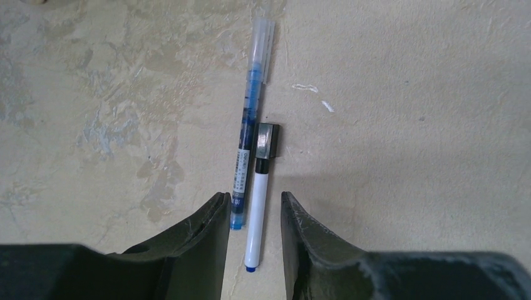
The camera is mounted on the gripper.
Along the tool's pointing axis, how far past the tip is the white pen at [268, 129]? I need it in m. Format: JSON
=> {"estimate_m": 0.044}
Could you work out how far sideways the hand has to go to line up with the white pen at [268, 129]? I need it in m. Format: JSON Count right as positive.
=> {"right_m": 0.007}
